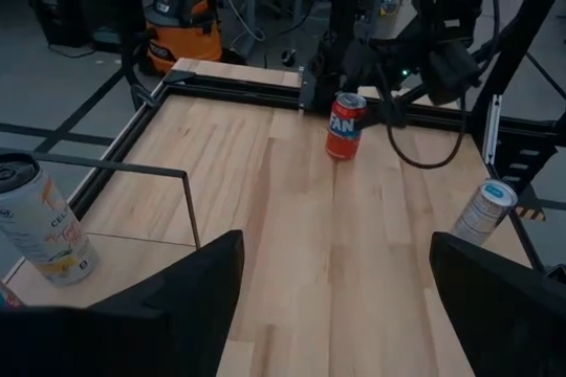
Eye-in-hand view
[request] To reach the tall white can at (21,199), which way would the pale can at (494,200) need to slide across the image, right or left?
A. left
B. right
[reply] A.
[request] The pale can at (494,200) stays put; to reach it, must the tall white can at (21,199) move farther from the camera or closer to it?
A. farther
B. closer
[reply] A.
